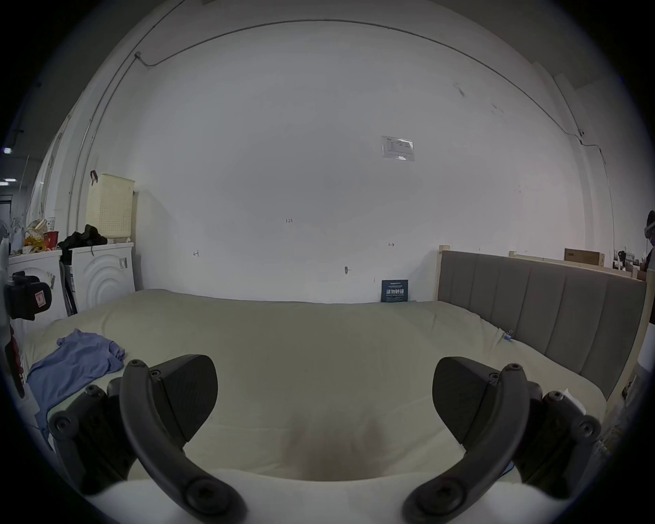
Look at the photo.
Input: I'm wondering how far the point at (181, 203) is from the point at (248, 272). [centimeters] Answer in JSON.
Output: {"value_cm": 71.5}
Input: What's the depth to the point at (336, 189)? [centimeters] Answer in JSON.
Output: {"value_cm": 108.9}
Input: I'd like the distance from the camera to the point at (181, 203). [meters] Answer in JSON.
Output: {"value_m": 1.062}
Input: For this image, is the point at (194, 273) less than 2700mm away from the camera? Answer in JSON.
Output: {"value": true}
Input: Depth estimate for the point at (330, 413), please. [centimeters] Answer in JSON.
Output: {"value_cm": 31.9}
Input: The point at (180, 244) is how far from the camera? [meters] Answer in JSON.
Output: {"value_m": 1.091}
